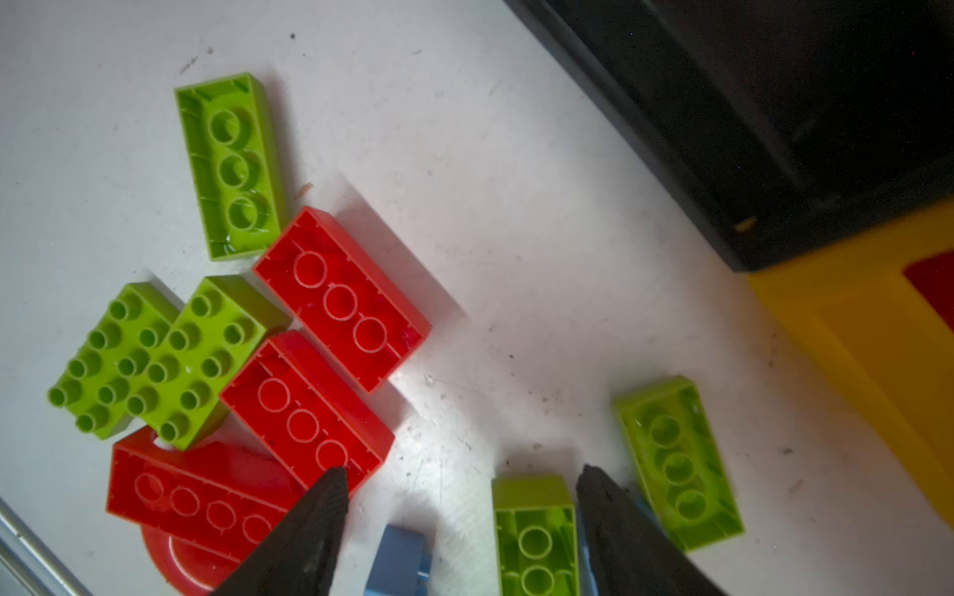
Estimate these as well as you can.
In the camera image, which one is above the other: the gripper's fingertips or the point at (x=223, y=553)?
The gripper's fingertips.
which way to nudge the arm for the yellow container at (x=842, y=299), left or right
right
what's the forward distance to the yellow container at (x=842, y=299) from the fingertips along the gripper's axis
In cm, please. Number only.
2.4
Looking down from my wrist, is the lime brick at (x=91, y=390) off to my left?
Yep.
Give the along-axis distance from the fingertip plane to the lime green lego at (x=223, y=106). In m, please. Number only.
0.095
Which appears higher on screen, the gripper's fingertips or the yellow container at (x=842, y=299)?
The yellow container at (x=842, y=299).
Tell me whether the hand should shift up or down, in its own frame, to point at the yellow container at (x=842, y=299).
up
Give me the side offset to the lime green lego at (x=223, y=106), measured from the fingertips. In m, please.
left 0.094
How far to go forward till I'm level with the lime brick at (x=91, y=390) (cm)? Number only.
5.8
